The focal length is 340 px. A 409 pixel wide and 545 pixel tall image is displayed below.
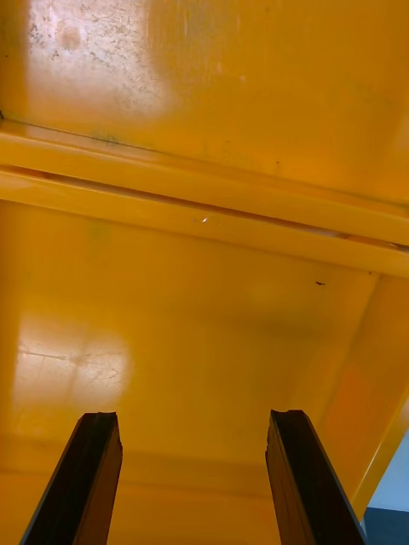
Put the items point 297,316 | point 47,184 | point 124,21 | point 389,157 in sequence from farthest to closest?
point 297,316, point 389,157, point 124,21, point 47,184

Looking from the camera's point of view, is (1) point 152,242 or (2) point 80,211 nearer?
(2) point 80,211

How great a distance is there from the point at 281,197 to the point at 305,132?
0.081 m

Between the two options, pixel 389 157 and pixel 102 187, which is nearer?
pixel 102 187

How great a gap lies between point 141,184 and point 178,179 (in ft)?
0.062

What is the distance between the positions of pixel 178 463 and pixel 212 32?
358 millimetres

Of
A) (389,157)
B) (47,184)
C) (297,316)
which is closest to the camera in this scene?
(47,184)

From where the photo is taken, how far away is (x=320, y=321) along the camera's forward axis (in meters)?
0.278

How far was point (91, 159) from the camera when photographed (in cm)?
16.7

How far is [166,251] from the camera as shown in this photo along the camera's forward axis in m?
0.251

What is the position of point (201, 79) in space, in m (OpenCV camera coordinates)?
(0.003, -0.119, 0.215)

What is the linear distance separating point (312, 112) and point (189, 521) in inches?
14.37

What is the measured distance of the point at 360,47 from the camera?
0.213 m

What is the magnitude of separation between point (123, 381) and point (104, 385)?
0.054 feet

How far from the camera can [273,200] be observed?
17.8 cm

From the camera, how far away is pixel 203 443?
315 millimetres

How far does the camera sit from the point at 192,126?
224 mm

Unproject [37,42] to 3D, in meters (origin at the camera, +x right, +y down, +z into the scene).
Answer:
(-0.097, -0.137, 0.203)

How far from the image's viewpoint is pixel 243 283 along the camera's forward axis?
0.263 m

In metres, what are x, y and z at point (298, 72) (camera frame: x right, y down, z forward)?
(0.067, -0.125, 0.216)

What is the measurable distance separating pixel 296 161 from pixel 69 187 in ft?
0.504

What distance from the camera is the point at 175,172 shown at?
6.76 inches
